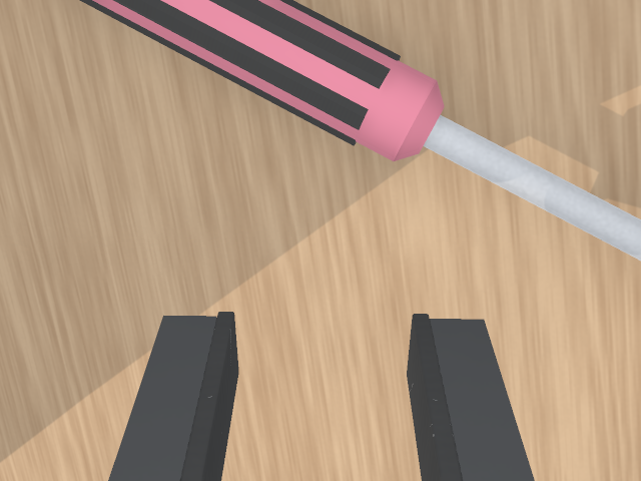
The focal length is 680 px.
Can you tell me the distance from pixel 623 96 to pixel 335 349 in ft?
0.222

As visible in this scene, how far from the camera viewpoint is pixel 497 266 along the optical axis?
4.75 inches

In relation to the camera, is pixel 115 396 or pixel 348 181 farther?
pixel 115 396

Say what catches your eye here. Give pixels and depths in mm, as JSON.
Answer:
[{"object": "screwdriver", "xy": [389, 111], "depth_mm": 103}]

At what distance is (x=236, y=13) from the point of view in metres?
0.104

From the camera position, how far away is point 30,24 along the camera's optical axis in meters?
0.127

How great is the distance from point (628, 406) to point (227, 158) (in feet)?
0.281

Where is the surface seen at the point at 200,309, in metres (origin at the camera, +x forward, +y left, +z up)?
(0.135, 0.024, -0.014)

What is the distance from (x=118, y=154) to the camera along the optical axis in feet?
0.427

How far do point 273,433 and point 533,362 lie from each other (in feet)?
0.177

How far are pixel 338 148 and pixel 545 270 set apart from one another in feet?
0.139

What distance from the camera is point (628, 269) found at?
116mm

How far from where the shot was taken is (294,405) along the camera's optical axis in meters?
0.137

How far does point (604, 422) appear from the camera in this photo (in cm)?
12.4

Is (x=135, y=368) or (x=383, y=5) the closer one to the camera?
(x=383, y=5)

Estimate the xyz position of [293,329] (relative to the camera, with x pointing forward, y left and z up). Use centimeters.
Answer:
(13.2, 0.5, -1.7)

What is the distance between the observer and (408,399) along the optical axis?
0.430 feet
